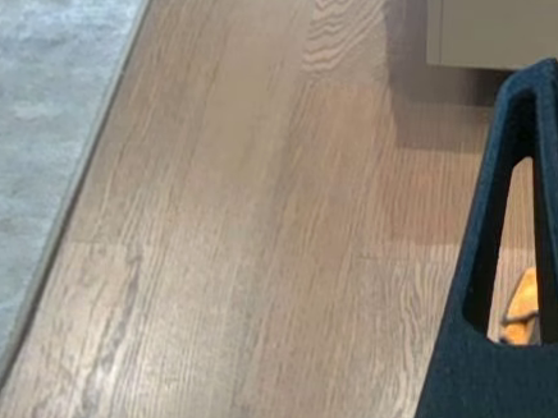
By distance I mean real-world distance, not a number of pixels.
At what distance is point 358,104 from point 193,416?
498 millimetres

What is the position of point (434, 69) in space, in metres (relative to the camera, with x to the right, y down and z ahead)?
(0.239, -0.220, 1.270)

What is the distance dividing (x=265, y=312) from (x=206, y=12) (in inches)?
21.65

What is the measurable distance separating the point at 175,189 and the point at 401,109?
1.118 feet

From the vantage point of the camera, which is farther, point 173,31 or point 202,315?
point 173,31

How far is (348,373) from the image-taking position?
1.034 meters

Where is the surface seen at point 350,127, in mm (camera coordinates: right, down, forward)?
(103, -123, 1231)

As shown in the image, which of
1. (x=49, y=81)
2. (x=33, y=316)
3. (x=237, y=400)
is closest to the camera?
(x=237, y=400)

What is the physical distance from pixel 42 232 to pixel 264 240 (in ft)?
0.947

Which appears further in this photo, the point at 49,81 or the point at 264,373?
the point at 49,81

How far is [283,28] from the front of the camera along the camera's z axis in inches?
53.12

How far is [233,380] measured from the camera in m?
1.053

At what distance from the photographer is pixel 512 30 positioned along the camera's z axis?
105.0cm

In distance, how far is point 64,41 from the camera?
4.537 feet

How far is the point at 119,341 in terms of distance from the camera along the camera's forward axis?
110.3 centimetres

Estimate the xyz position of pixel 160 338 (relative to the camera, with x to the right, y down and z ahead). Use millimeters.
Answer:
(-138, 155, 1098)

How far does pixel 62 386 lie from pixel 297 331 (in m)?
0.276

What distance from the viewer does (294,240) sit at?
1.141 meters

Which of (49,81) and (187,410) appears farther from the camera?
(49,81)

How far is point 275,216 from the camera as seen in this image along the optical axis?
1.165m

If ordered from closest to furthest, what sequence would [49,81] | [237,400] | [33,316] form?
[237,400], [33,316], [49,81]

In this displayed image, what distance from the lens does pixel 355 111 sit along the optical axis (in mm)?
1244

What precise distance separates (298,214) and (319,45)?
1.027 feet
